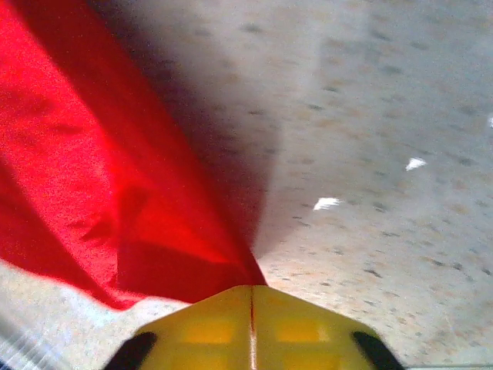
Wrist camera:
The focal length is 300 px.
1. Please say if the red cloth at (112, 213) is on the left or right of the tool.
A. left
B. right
A. left
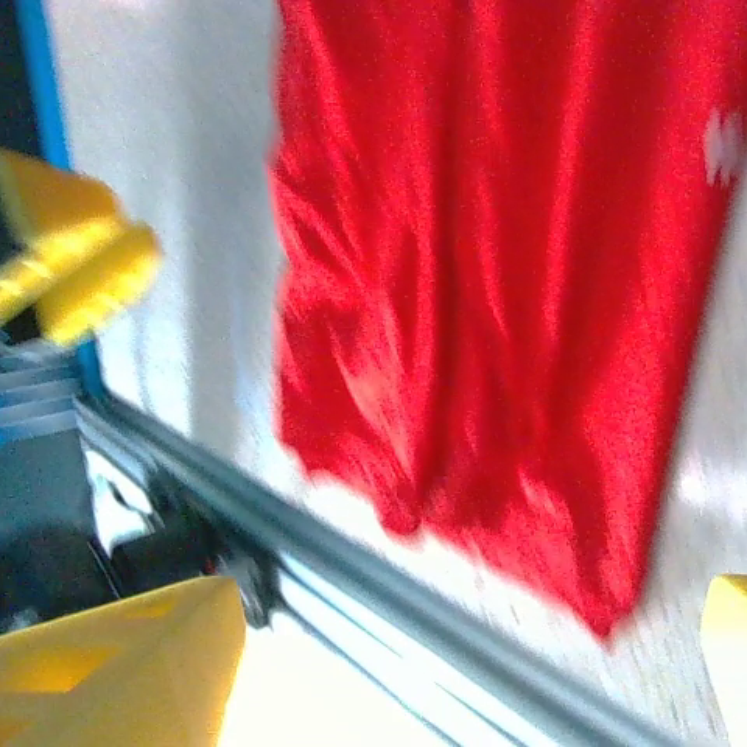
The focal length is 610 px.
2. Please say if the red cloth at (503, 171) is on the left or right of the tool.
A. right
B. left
A. right
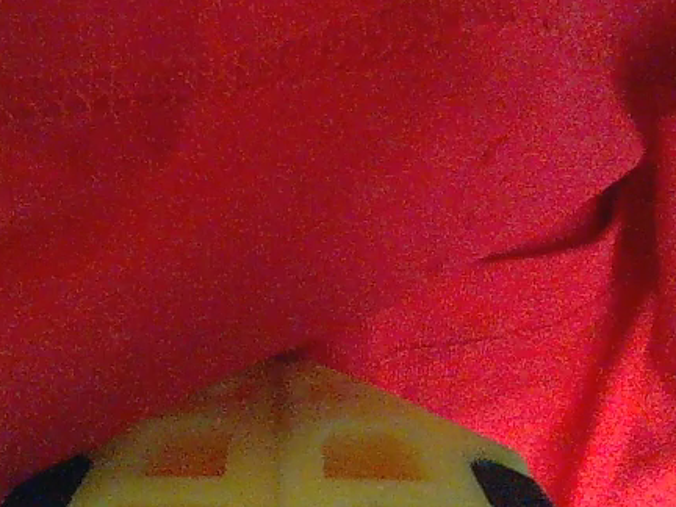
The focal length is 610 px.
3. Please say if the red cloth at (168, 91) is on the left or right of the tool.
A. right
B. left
B. left
